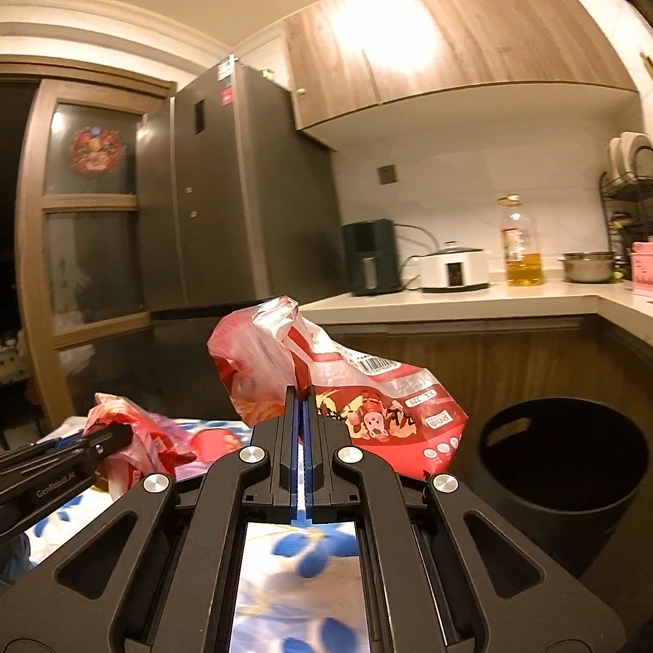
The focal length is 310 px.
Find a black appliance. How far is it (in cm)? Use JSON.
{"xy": [371, 245], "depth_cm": 116.8}
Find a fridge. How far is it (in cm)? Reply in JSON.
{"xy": [240, 216], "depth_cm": 91.0}
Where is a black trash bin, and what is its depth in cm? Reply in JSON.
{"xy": [541, 472], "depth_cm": 29.0}
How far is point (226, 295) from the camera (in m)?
1.00
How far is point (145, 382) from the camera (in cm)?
139.3
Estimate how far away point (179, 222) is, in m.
1.07
